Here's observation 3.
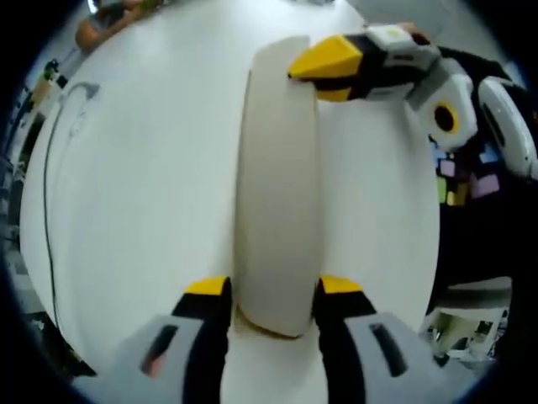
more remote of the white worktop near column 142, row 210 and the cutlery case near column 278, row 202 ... the white worktop
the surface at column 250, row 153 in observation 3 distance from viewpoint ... 0.102 m
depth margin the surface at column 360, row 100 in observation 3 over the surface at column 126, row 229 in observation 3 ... 0.050 m
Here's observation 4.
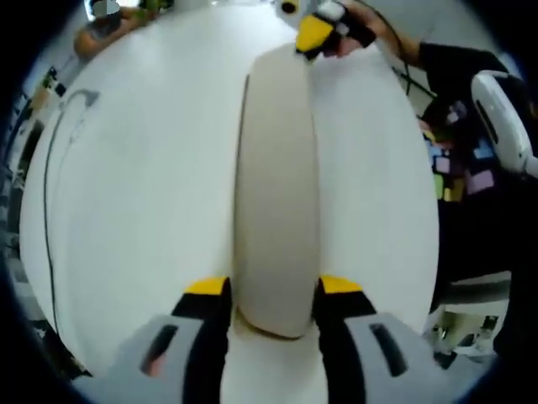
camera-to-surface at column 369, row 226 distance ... 0.137 m
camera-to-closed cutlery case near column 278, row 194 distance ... 0.105 m
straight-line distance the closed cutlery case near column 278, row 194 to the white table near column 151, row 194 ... 0.113 m
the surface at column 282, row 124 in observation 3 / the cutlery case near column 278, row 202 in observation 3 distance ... 0.052 m
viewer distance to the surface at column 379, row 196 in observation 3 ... 0.142 m
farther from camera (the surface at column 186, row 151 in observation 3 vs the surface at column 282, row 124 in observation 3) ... the surface at column 186, row 151 in observation 3
